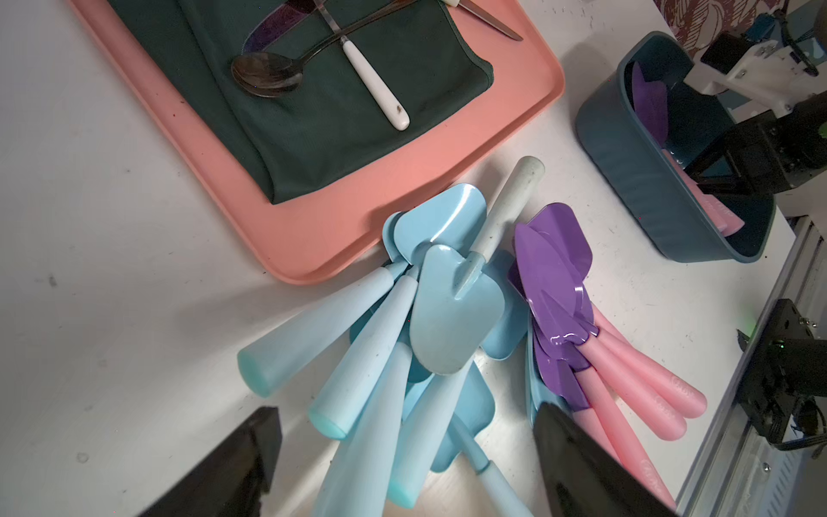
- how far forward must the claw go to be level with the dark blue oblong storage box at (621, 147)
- 0.26 metres
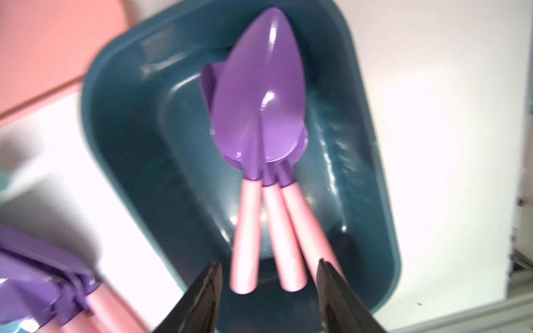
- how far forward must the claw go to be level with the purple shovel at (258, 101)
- 0.07 metres
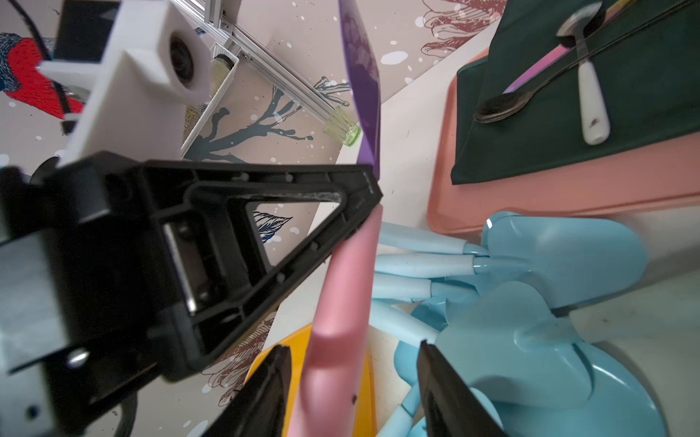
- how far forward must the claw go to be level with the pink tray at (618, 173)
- 0.11 metres
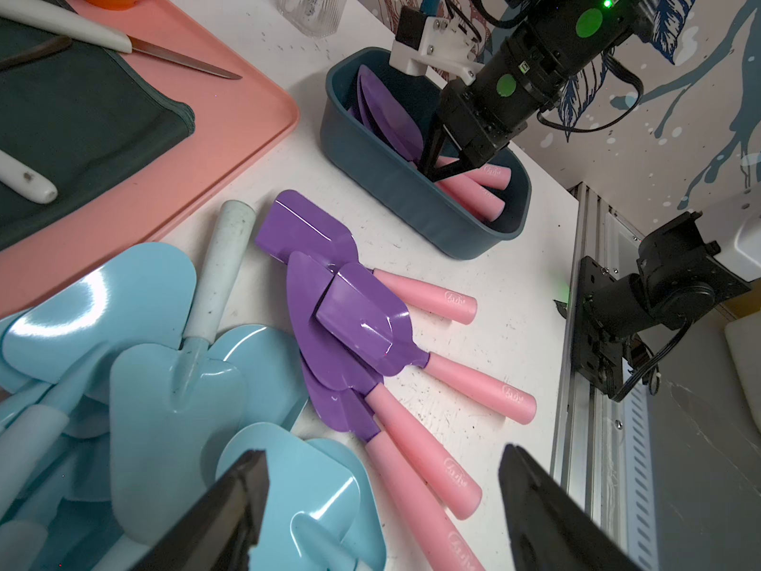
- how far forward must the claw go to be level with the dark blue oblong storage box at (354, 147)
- 0.27 metres
